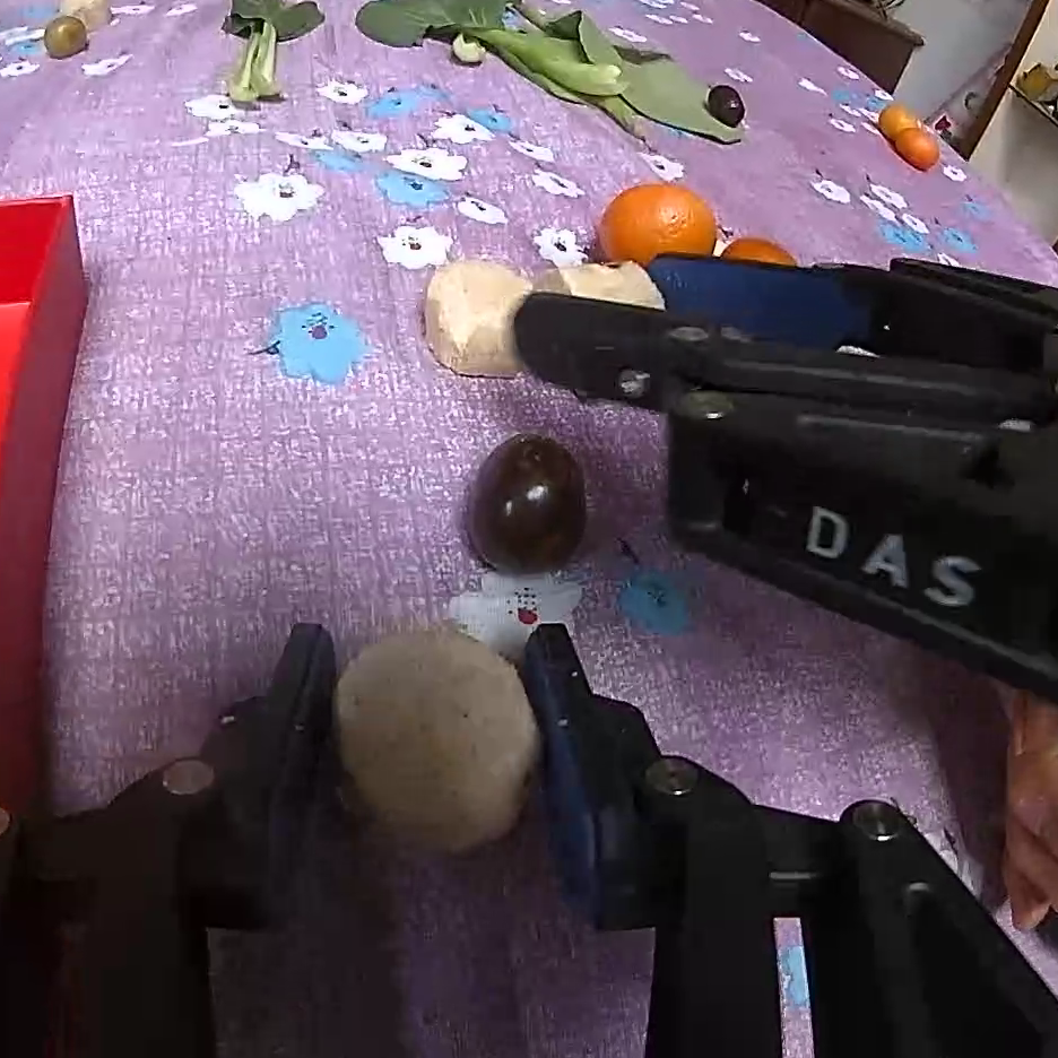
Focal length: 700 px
<question>The dark round fruit @ <725, 102> lands on which side, right or left, if the image is flipped side-to-side?</question>
<answer>left</answer>
<question>Which would survive longer if the image were gradually cropped from the left: the dark cherry @ <530, 504> or the dark round fruit @ <725, 102>?</question>
<answer>the dark round fruit</answer>
<question>With only the camera's flash lighting them and equally reflective surfaces, which should I tell someone will look dimmer, the dark cherry @ <530, 504> or the dark round fruit @ <725, 102>?</question>
<answer>the dark round fruit</answer>
